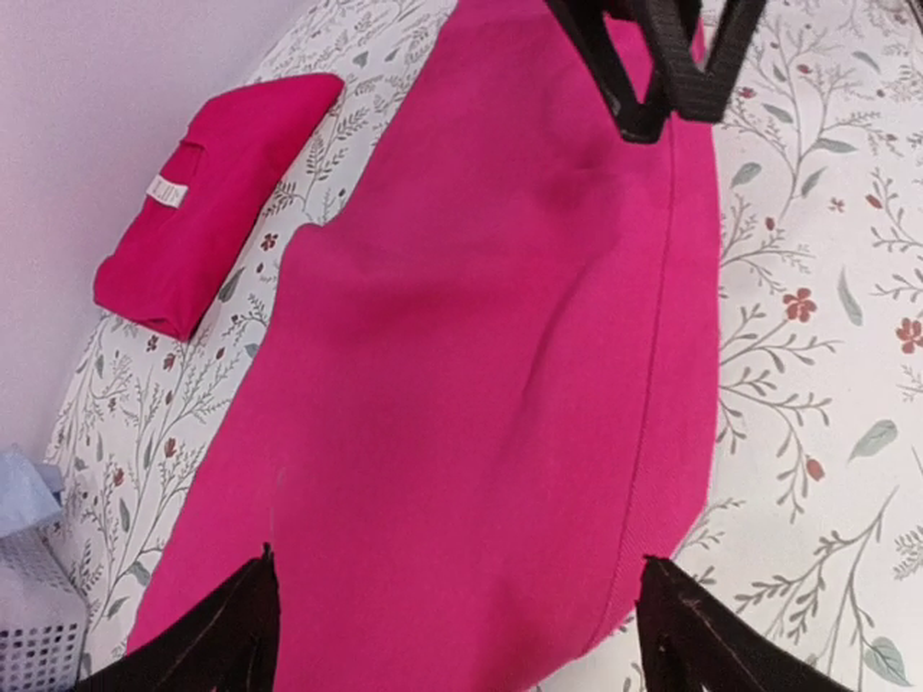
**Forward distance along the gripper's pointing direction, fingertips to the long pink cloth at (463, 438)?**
about 12.1 cm

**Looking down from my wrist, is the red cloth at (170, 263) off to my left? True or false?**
true

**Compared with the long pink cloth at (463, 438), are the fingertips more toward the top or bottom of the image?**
bottom

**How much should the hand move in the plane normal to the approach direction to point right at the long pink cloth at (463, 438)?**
0.2 cm to the right, then 5.1 cm down

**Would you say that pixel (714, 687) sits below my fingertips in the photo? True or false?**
true

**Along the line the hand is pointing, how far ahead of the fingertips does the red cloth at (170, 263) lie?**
about 27.9 cm

